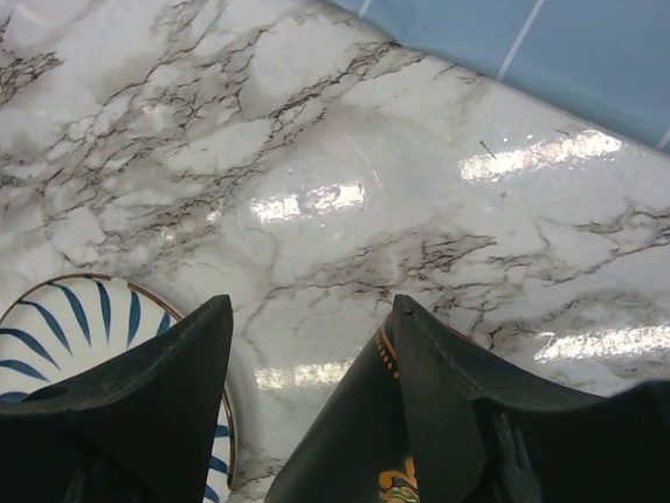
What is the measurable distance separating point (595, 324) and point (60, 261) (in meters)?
0.342

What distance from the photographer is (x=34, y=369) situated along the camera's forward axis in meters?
0.325

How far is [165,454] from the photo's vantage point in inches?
3.46

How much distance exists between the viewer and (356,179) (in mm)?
264

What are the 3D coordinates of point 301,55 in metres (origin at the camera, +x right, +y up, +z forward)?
(-0.020, 0.115, 0.267)

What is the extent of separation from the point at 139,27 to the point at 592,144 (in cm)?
28.0

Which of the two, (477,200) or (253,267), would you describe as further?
(253,267)

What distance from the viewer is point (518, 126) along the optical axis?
24.0 cm

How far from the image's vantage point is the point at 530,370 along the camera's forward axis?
0.247 m

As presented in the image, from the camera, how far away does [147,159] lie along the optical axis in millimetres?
298

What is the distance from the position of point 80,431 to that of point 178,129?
0.861 ft

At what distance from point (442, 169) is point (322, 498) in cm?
17.2

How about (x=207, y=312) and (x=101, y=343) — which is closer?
(x=207, y=312)

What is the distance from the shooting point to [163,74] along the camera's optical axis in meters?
0.291

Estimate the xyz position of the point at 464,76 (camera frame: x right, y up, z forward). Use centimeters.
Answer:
(7.0, 9.4, 24.5)

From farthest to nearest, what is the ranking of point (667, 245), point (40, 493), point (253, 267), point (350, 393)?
point (253, 267)
point (667, 245)
point (350, 393)
point (40, 493)

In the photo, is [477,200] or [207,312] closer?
[207,312]

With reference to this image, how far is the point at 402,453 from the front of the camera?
0.165 m

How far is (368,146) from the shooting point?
26.1cm

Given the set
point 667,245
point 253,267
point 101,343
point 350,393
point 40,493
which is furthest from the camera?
point 101,343

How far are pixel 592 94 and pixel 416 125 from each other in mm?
87

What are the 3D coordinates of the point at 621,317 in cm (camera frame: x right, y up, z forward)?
(14.6, -3.4, 23.4)

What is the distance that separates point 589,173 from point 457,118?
0.238 feet
